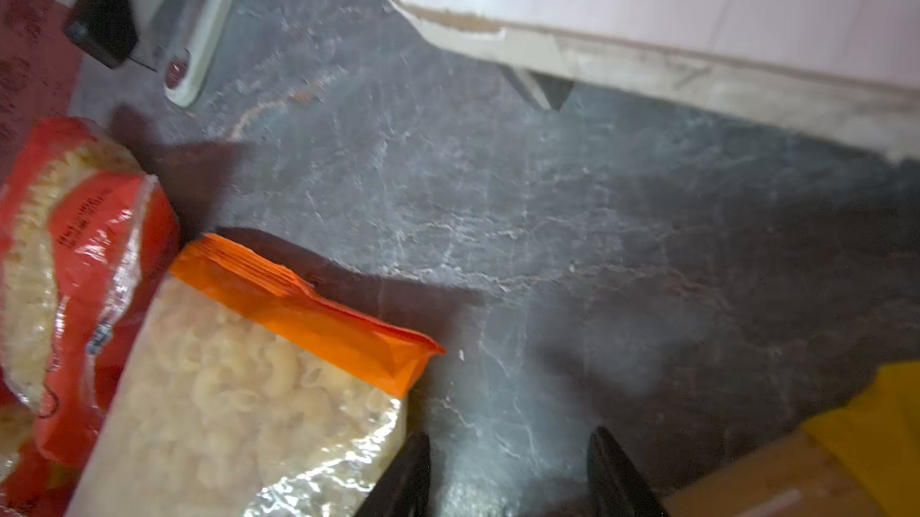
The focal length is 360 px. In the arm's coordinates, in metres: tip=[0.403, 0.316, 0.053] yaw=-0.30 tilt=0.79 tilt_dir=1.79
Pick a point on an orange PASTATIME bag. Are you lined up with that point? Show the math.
Orange PASTATIME bag: at (254, 434)
Going straight down, the gripper lands at: (545, 421)
Offset right in the image: about -0.104 m
Offset up in the image: about -0.006 m
Image right, in the arm's axes = (cos(yaw), sin(yaw)) = (cos(-0.30), sin(-0.30)) = (0.955, -0.296)
Image up, in the arm's axes = (-sin(yaw), cos(yaw)) = (0.296, 0.955)
Move = offset right * image right + offset up * image up = -0.104 * (0.955, -0.296) + (-0.006) * (0.296, 0.955) = (-0.101, 0.025) m
Target = tip + move = (0.403, 0.316) + (-0.101, 0.025) = (0.302, 0.341) m
Distance to move = sqrt((-0.101)^2 + 0.025^2) = 0.104 m
Lined up (within 0.02 m)? 0.104 >= 0.02, so no
